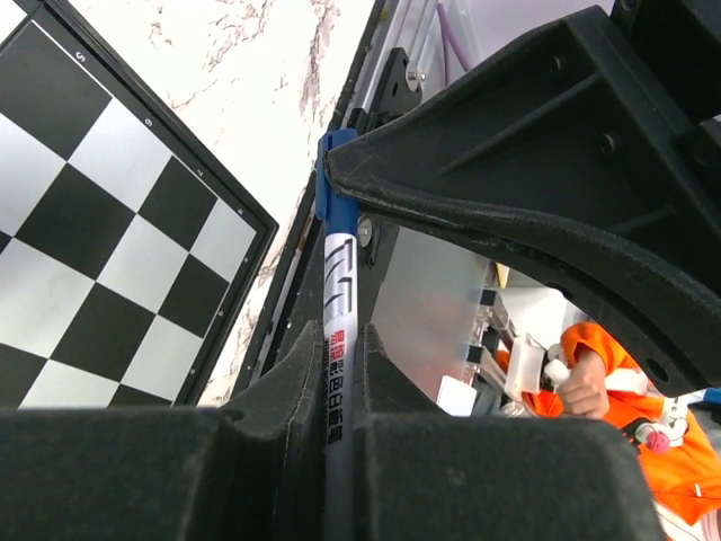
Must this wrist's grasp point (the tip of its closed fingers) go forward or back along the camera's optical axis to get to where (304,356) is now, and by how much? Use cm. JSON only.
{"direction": "back", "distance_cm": 4.6}

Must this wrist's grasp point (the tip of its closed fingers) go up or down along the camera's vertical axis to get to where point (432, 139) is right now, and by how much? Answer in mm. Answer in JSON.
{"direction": "up", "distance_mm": 61}

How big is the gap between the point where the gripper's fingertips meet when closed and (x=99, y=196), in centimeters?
12.4

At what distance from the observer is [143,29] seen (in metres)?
0.216

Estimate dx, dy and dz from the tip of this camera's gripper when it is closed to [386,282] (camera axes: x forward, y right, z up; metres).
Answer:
(0.329, 0.032, 0.012)

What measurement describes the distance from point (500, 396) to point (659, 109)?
982 mm

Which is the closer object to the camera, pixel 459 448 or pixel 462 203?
pixel 459 448

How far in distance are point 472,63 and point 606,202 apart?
0.594 m

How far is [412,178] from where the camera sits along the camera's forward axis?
0.435 ft

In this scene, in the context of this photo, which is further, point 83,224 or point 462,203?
point 83,224

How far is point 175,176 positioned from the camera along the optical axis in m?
0.218

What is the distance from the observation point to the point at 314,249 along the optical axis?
1.197 feet

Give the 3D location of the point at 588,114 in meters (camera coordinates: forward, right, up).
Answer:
(0.119, 0.061, 0.044)

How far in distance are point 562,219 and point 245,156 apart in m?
0.227

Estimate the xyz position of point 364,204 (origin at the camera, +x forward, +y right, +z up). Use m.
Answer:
(0.146, 0.000, 0.024)

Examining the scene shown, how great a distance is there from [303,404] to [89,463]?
1.84 inches

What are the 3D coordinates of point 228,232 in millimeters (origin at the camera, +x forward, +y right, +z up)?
(253, -78, 25)

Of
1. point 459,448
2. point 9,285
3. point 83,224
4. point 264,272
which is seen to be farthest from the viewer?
point 264,272

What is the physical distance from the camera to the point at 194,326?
239 mm

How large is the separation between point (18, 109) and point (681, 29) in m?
0.209

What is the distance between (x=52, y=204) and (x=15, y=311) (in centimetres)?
4.3

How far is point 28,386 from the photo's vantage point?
17.1 cm

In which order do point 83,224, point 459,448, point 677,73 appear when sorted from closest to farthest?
point 459,448 < point 677,73 < point 83,224

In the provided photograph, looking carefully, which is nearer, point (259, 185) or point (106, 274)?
point (106, 274)

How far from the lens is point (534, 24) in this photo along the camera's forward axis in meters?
0.593

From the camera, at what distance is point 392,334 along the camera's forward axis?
50.8 centimetres

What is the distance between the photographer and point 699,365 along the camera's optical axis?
0.327 ft
